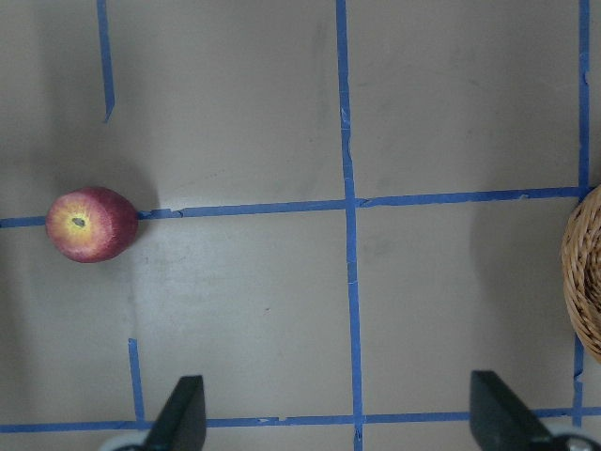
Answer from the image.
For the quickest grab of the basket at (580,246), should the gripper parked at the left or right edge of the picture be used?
right
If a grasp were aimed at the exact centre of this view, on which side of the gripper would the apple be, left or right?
left
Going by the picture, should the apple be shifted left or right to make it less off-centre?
right
